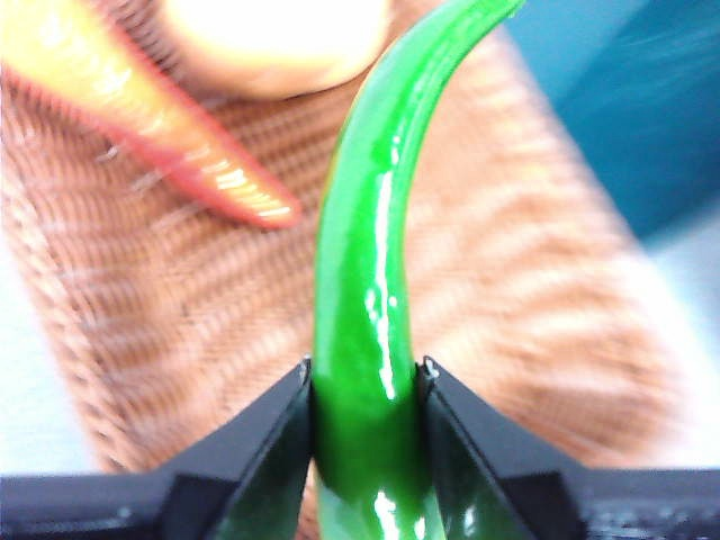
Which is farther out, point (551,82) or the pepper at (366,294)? Point (551,82) is deeper.
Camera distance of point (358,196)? Depth: 11.3 cm.
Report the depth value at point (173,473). It's roughly 7.7 cm from the lens.
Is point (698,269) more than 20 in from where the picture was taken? Nope
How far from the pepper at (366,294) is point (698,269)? It's about 22.1 cm.
